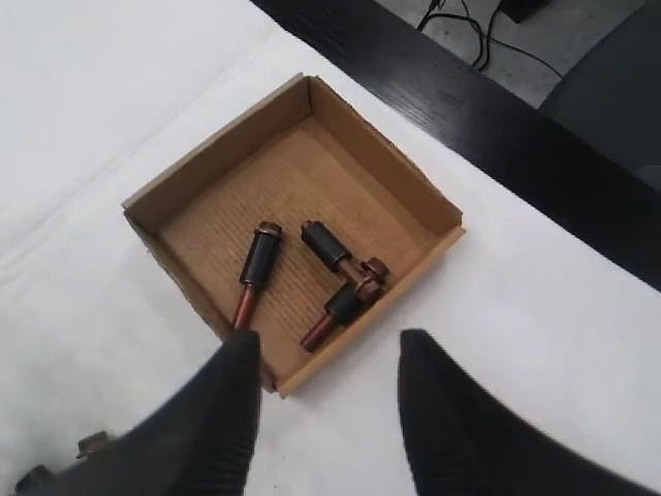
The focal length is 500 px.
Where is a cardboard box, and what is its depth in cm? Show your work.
Location: (218, 155)
Opposite edges: (194, 309), (387, 141)
Span in the image = sqrt((387 - 194)**2 + (309 - 141)**2) = 256 px
Actual span ~ 16.1 cm
Distance from the camera = focal length * actual span / span in the image = 500 * 16.1 / 256 = 31.4 cm
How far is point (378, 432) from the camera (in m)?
0.309
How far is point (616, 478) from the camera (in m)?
0.064
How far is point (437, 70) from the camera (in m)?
0.400
